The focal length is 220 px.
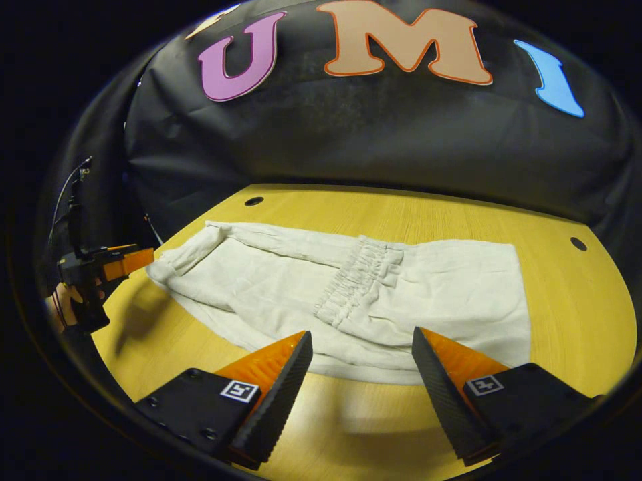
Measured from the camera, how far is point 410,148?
40.1cm

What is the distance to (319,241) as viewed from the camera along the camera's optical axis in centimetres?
35.9

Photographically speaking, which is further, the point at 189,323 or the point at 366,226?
the point at 366,226

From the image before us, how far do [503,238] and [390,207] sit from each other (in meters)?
0.257

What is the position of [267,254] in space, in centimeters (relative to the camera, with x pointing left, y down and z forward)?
(9.3, 2.7, 36.0)

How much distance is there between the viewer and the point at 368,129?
16.41 inches

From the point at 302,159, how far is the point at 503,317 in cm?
58.3

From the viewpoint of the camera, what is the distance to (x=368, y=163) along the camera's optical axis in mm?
476

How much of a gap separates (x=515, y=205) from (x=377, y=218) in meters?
0.380

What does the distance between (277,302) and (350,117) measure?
45.4cm

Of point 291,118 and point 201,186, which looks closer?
point 291,118

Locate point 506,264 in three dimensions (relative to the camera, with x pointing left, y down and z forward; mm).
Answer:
(-249, 36, 210)

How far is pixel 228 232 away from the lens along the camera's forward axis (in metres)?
0.429

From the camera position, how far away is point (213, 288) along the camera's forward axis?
0.985 feet

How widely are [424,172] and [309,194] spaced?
0.303m

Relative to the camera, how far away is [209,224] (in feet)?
1.538

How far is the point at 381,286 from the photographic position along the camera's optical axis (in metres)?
0.236

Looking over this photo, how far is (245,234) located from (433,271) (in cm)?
34.3

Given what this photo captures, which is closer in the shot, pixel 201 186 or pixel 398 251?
pixel 398 251

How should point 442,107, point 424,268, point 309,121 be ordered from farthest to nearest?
1. point 309,121
2. point 442,107
3. point 424,268

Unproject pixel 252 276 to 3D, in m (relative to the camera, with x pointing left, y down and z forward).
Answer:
(0.107, 0.062, 0.315)

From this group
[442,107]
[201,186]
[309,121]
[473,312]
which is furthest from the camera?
[201,186]

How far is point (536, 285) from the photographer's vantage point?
19.6cm
